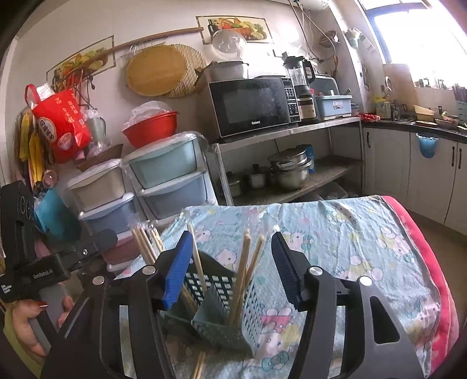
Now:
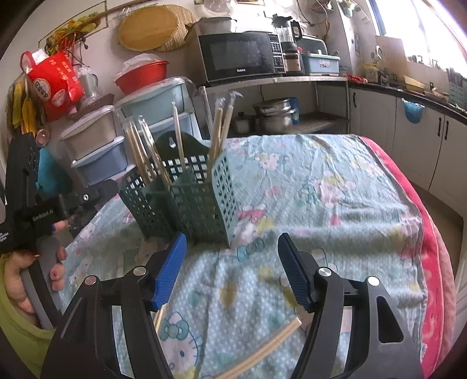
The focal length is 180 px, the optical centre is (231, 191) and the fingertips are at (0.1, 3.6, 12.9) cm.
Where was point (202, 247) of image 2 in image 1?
[226, 355]
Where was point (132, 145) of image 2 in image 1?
[140, 246]
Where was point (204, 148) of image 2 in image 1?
[228, 271]
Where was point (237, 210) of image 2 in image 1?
[261, 315]
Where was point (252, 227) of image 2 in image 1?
[276, 337]
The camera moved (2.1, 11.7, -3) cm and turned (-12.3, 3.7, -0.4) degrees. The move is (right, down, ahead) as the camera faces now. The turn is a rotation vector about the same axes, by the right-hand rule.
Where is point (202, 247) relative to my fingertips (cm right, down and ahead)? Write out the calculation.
In image 1: (226, 355)
Lens distortion: too large to triangulate
Estimated depth ≈ 26.2 cm
Right of the camera ≈ -4.4 cm
Down from the camera ≈ 8.4 cm
From the fingertips = (right, down, depth) − fingertips = (-4.4, 8.4, 26.2) − (0.1, 3.6, 12.9) = (-4.5, 4.8, 13.3) cm
Would the fingertips close on that exact spot? no
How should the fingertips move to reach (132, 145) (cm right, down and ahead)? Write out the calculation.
In image 1: (140, 246)
Lens distortion: too large to triangulate
Estimated depth ≈ 28.1 cm
Right of the camera ≈ -18.0 cm
Down from the camera ≈ -8.4 cm
From the fingertips = (right, down, depth) − fingertips = (-18.0, -8.4, 28.1) − (0.1, 3.6, 12.9) = (-18.1, -12.0, 15.2) cm
Would the fingertips close on that exact spot? no
